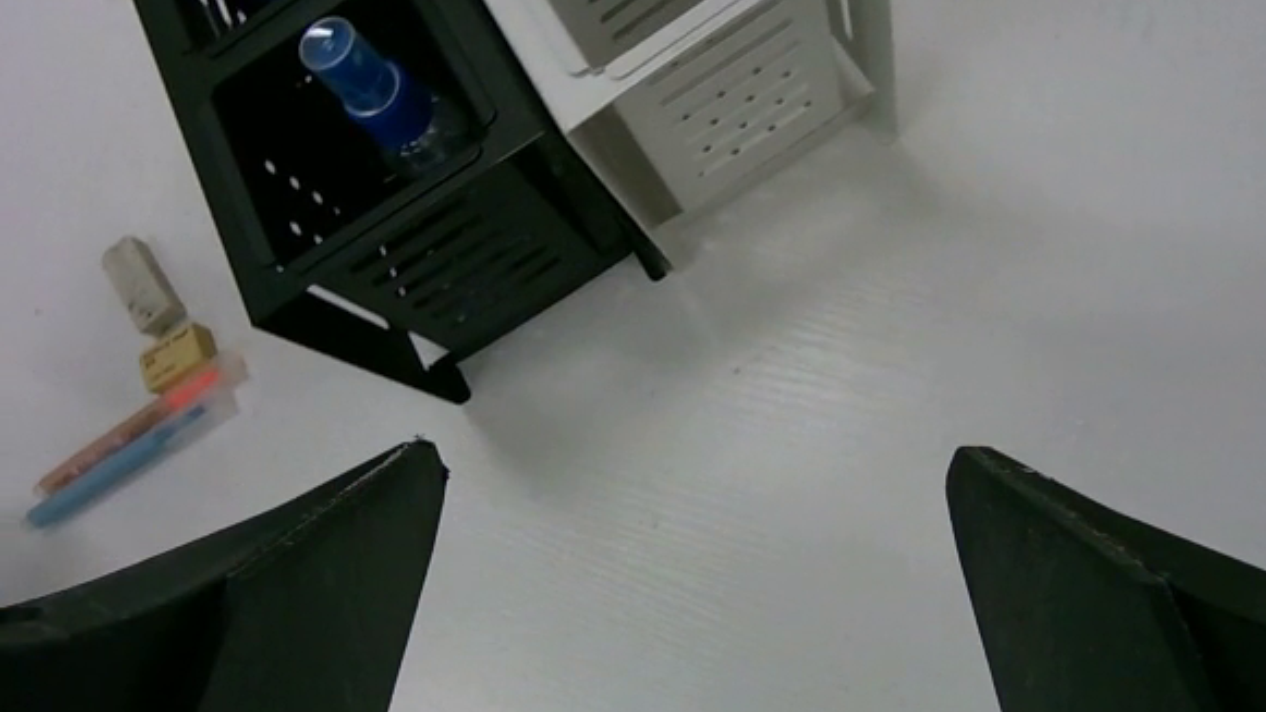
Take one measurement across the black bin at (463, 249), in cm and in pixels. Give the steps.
Actual size ≈ 10.6 cm
Opposite edges: (209, 207), (492, 22)
Size in pixels = √((492 − 209)² + (207 − 22)²) = 338 px
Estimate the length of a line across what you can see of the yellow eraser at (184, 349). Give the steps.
Actual size ≈ 3.7 cm
Opposite edges: (143, 379), (209, 332)
Size in pixels = √((209 − 143)² + (379 − 332)²) = 81 px
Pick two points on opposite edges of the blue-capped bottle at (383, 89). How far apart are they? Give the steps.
Actual size ≈ 2.1 cm
Opposite edges: (353, 120), (402, 71)
Size in pixels = √((402 − 353)² + (120 − 71)²) = 69 px
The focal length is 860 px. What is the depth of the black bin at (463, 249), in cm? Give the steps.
Depth = focal length × actual size / size in pixels = 860 × 10.6 / 338 = 27.0 cm
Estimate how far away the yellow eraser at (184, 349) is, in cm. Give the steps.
Depth = focal length × actual size / size in pixels = 860 × 3.7 / 81 = 39.3 cm
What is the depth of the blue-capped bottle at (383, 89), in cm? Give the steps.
Depth = focal length × actual size / size in pixels = 860 × 2.1 / 69 = 26.2 cm
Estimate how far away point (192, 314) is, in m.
0.420
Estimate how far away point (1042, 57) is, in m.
0.350
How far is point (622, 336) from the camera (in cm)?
36.3
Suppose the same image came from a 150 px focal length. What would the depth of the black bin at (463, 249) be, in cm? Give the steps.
Depth = focal length × actual size / size in pixels = 150 × 10.6 / 338 = 4.7 cm
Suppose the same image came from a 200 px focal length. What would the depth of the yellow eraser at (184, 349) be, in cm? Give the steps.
Depth = focal length × actual size / size in pixels = 200 × 3.7 / 81 = 9.1 cm
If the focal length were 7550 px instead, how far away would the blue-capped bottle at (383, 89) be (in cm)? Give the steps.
Depth = focal length × actual size / size in pixels = 7550 × 2.1 / 69 = 229.8 cm
